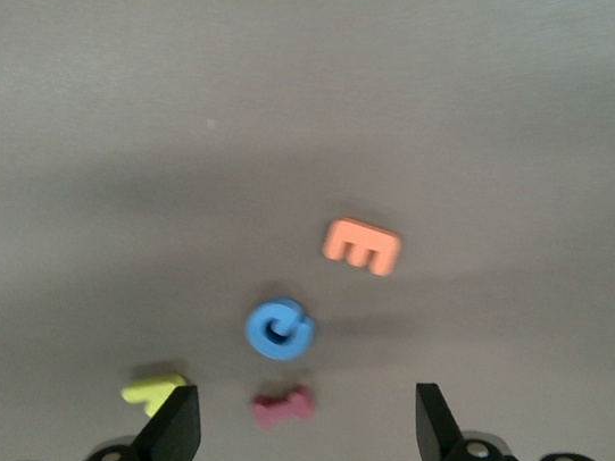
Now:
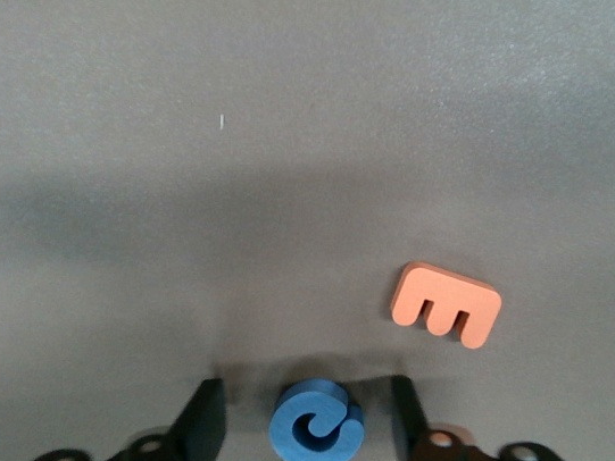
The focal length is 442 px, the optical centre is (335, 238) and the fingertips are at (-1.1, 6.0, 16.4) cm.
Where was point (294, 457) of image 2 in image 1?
[265, 348]
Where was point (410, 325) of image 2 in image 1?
[338, 259]
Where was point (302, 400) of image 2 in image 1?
[269, 310]
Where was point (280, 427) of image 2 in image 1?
[254, 328]
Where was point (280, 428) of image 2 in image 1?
[254, 329]
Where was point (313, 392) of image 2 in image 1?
[276, 304]
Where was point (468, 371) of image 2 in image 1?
[379, 291]
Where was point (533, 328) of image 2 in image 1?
[424, 262]
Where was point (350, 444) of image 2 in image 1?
[304, 341]
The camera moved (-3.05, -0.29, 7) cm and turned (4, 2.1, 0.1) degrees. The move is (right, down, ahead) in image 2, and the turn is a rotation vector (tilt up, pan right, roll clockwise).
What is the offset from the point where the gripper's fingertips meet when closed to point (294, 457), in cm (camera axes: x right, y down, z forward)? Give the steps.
In image 1: (265, 348)
Lens distortion: small
With the camera's turn undone = (265, 348) rotated by (-4, -2.1, -0.1) degrees = (247, 382)
Shift in y = 382 - 457 = -75 px
Pixels from centre = 382 - 238 = 144 px
Depth = (focal length * move down - pixels from centre * move ahead) / shift = (442 * (-0.29) - 144 * 7) / (-75) = (-128.18 - 1008) / (-75) = -1136.18 / (-75) = 15.1 cm
Right of the camera = (x - centre x) * depth / focal length = (294 - 335) * 15.1 / 442 = -1.4 cm
Down from the camera = (y - centre y) * depth / focal length = (457 - 238) * 15.1 / 442 = 7.5 cm
Offset = (right, down, depth) - fingertips = (-1.4, 7.5, 15.1) - (-1.1, 6.0, 16.4) = (-0.3, 1.5, -1.3) cm
If I closed now, would that point be between the fingertips? maybe
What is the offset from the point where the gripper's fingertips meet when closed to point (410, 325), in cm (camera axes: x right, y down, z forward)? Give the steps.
In image 1: (338, 259)
Lens distortion: small
With the camera's turn undone = (338, 259) rotated by (-4, -2.1, -0.1) degrees = (322, 290)
Shift in x = 322 - 410 = -88 px
Pixels from centre = 322 - 335 = -13 px
Depth = (focal length * move right - pixels from centre * move ahead) / shift = (442 * (-3.05) - (-13) * 7) / (-88) = (-1348.1 - (-91)) / (-88) = -1257.1 / (-88) = 14.3 cm
Right of the camera = (x - centre x) * depth / focal length = (410 - 335) * 14.3 / 442 = 2.4 cm
Down from the camera = (y - centre y) * depth / focal length = (325 - 238) * 14.3 / 442 = 2.8 cm
Offset = (right, down, depth) - fingertips = (2.4, 2.8, 14.3) - (-1.1, 6.0, 16.4) = (3.5, -3.2, -2.1) cm
If I closed now, would that point be between the fingertips? no
